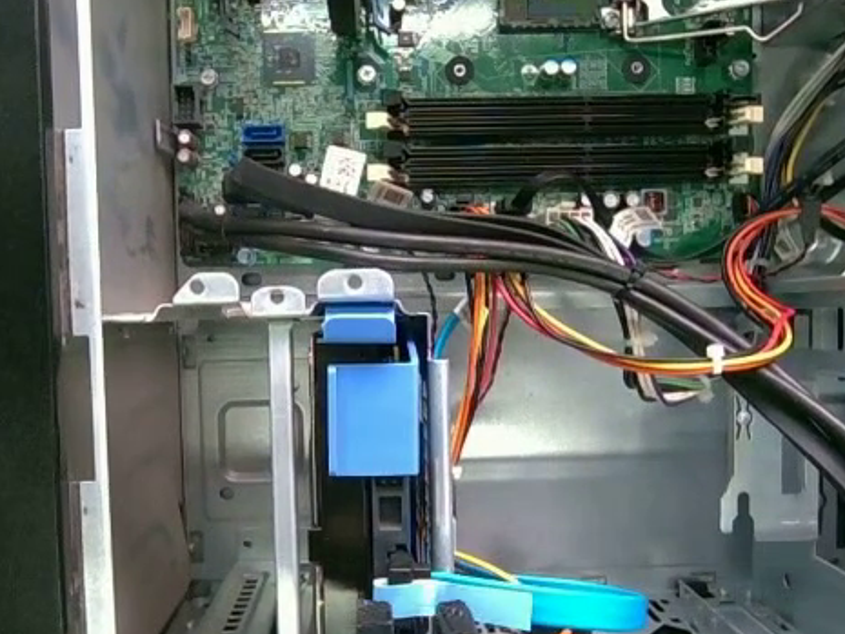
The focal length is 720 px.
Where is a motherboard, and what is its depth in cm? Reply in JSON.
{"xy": [411, 55], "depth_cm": 30.4}
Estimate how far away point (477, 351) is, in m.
0.25
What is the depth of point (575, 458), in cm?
33.0
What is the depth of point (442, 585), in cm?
16.3
